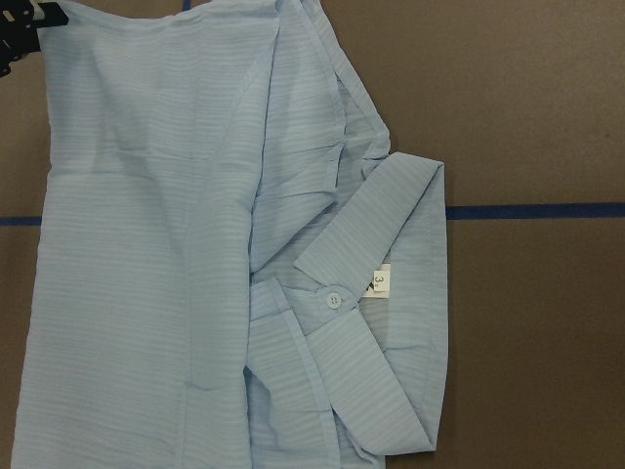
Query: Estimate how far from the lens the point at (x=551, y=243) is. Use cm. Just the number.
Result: 30.3
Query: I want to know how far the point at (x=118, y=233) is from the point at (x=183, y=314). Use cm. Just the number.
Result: 11.1
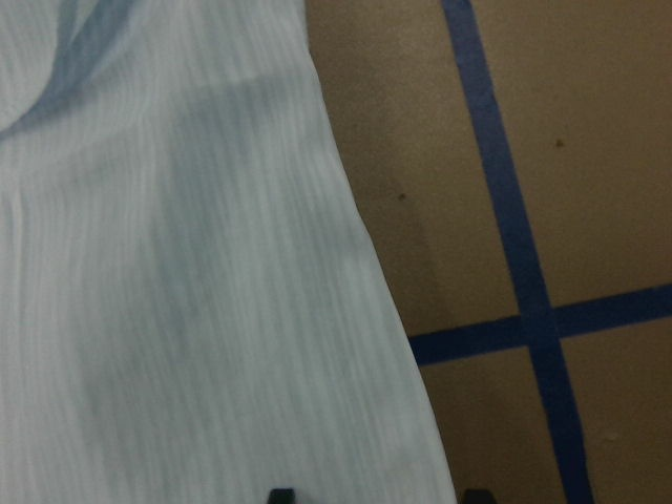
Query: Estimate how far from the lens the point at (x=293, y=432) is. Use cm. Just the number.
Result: 15.6
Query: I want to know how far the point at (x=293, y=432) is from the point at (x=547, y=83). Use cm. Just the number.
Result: 14.5
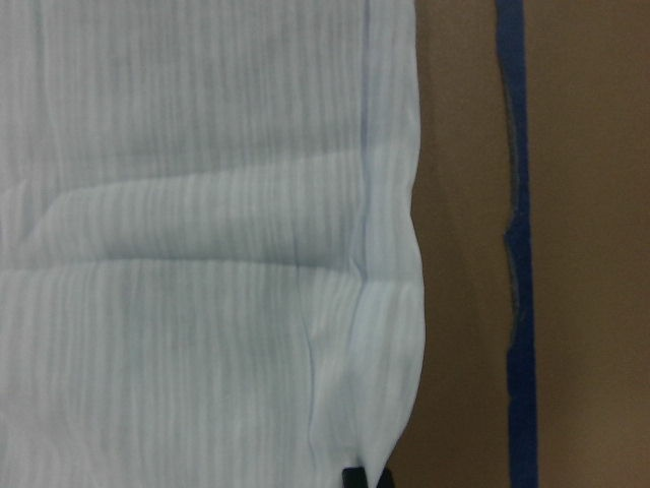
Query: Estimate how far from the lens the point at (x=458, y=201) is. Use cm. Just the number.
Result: 16.5
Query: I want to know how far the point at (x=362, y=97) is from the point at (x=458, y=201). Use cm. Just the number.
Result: 5.0
